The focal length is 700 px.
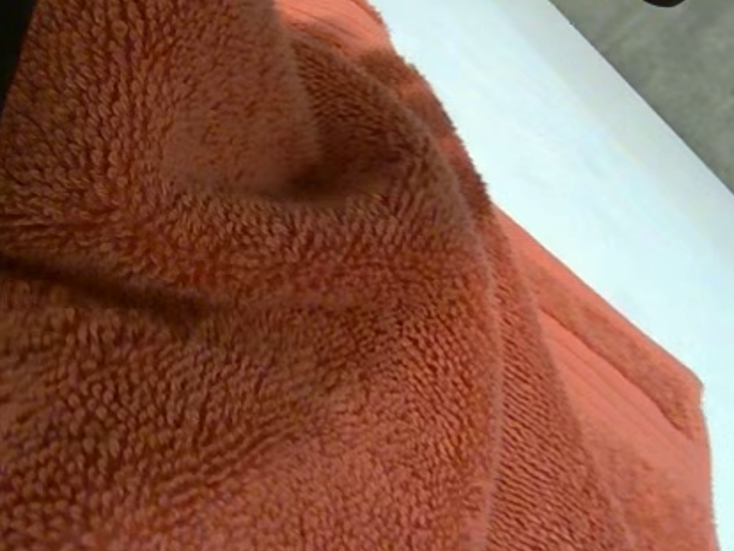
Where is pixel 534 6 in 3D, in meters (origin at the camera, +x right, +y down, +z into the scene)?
(0.148, -0.238, 0.605)

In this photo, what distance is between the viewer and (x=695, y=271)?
1.362ft

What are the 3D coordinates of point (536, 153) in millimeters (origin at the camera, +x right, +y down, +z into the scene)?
(92, -67, 380)

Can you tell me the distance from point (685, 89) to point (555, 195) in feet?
1.110

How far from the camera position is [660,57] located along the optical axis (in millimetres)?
620

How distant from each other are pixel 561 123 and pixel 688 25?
0.257m

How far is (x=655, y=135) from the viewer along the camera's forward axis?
0.569m

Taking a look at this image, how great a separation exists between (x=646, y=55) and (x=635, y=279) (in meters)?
0.358

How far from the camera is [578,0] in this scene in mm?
649

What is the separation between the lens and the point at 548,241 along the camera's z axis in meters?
0.321

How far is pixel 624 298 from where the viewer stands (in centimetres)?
33.1

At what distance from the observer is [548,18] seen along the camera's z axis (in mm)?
608

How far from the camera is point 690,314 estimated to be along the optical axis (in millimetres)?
367

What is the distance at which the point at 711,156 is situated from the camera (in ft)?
2.010

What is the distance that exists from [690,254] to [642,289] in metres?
0.102

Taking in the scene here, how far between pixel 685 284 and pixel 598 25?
351mm

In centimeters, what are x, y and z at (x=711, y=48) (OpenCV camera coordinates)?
(29.6, -19.5, 59.3)
